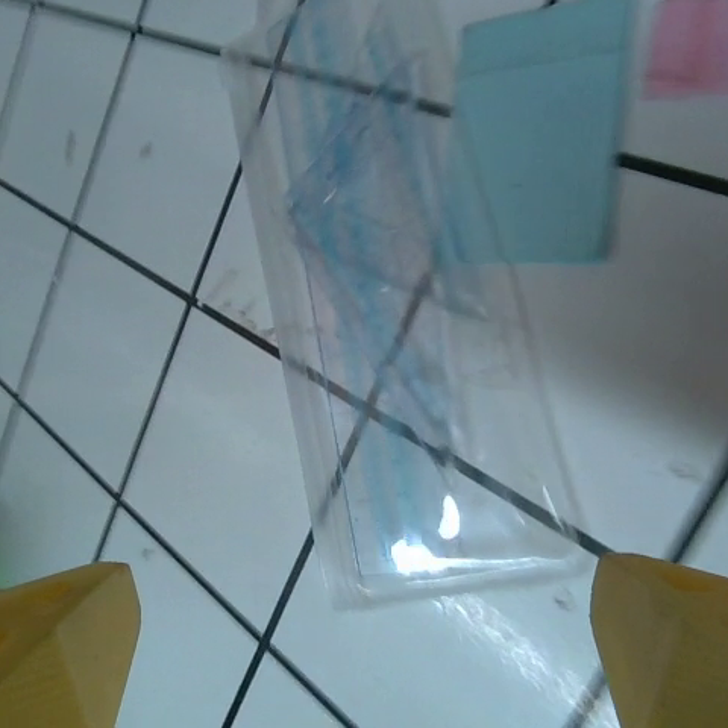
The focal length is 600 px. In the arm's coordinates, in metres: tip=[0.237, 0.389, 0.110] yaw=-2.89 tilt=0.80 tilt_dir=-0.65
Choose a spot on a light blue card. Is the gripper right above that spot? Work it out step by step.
Light blue card: at (540, 129)
Spot straight below the gripper: (540, 522)
Gap right in the picture: about 0.010 m
Gap up in the picture: about 0.117 m
Picture right, in the arm's axes = (cos(yaw), sin(yaw)) = (cos(-2.89), sin(-2.89)) = (-0.969, -0.249)
Picture up, in the arm's axes = (-sin(yaw), cos(yaw)) = (0.249, -0.969)
Move = gap right * picture right + gap up * picture up = 0.010 * (-0.969, -0.249) + 0.117 * (0.249, -0.969) = (0.019, -0.116) m
Goal = tip + move = (0.237, 0.389) + (0.019, -0.116) = (0.256, 0.273) m
Length of the move = sqrt(0.019^2 + (-0.116)^2) = 0.118 m
Lined up (within 0.02 m)? 0.118 >= 0.02, so no
